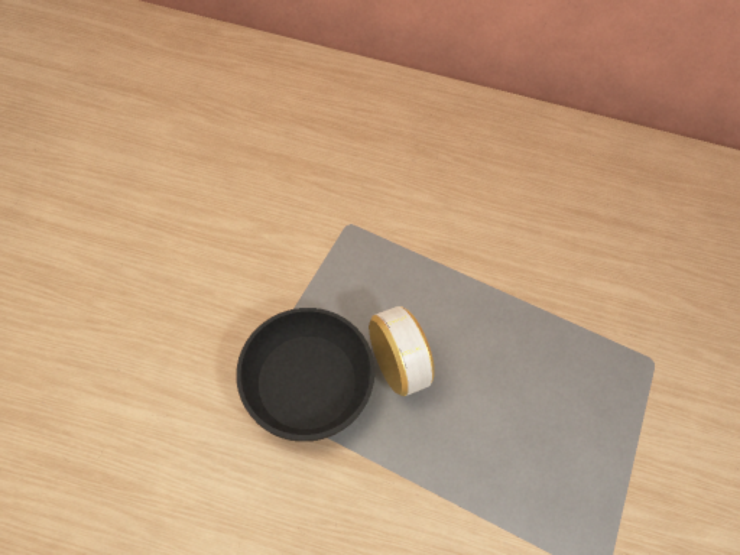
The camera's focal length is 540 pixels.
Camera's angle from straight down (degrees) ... 29
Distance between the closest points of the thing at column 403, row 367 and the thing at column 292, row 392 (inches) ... 0.3
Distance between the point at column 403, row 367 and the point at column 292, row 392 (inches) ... 5.0
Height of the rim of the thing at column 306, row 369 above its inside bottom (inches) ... 1.4
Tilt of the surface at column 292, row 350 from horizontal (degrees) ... 0
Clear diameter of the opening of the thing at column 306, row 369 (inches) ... 5.0
